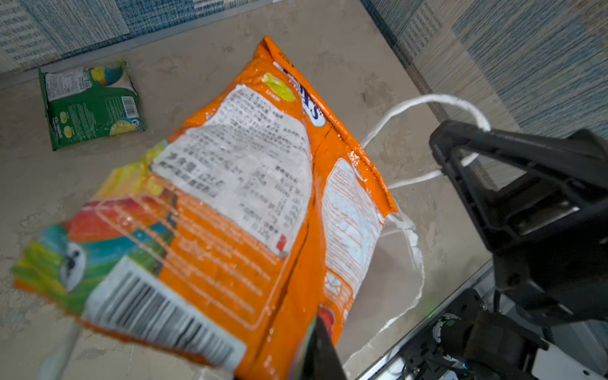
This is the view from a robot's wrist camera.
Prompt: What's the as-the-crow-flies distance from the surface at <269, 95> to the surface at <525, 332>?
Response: I get 448 mm.

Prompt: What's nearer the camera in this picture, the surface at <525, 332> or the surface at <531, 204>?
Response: Closer: the surface at <531, 204>

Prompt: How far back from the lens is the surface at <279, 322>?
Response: 67 mm, roughly.

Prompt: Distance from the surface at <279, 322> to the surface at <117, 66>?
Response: Approximately 540 mm.

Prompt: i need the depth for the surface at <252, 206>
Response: It's 75 mm away.

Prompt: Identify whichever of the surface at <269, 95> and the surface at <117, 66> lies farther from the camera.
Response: I'd go with the surface at <117, 66>.

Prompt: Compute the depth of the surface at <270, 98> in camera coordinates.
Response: It's 113 mm away.

